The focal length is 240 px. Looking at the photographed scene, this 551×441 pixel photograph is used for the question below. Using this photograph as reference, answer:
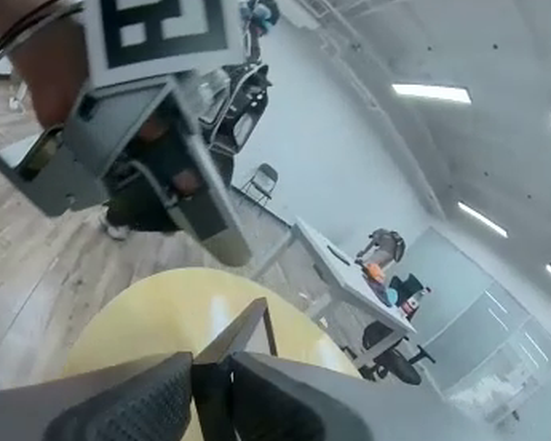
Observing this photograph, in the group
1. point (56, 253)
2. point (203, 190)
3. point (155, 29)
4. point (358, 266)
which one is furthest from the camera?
point (358, 266)

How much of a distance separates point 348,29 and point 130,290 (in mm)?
4067

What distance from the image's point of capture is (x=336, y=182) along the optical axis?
192.27 inches

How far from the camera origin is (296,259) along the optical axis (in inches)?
142.41

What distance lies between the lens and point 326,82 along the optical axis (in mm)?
3973

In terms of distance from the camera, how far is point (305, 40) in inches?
140.61

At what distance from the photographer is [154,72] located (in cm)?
8.0

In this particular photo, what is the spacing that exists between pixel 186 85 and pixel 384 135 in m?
5.355

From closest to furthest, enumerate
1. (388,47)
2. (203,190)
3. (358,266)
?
(203,190) < (358,266) < (388,47)

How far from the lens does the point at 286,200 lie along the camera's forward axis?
15.665ft

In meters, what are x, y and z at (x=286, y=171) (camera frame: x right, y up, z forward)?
(0.219, 0.901, 4.511)

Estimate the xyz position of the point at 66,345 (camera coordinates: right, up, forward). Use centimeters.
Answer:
(-73.9, -46.5, 59.6)

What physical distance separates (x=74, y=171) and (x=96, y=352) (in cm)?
16.3

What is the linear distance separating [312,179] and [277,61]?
7.167ft

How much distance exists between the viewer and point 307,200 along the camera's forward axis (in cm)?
489.7

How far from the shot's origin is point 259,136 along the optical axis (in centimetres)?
408.2

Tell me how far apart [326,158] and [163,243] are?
3.754 metres

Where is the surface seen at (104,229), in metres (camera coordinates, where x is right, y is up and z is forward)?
(-1.015, -0.044, 1.206)

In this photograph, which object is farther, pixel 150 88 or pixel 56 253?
pixel 56 253

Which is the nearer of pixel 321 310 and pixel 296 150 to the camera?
pixel 321 310

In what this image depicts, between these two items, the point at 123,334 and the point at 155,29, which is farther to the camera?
the point at 123,334

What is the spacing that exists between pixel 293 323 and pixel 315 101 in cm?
430.0

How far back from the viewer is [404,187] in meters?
5.414
